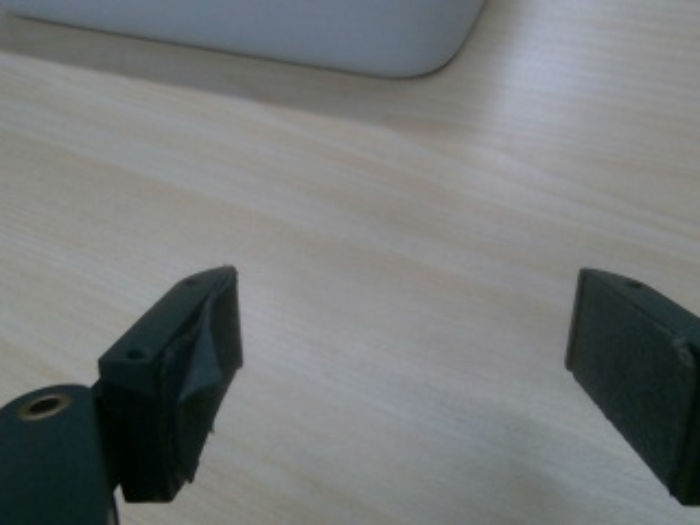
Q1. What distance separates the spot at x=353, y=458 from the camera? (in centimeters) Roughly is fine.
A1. Around 13 cm.

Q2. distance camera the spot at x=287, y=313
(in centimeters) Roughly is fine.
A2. Roughly 16 cm.

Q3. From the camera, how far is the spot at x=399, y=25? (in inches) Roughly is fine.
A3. Roughly 7 in.

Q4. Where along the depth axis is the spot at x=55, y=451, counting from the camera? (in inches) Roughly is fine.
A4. I'd say 2 in.

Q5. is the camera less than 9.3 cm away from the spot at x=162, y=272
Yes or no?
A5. no

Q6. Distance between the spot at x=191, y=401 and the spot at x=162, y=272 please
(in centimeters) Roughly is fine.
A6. ~11 cm

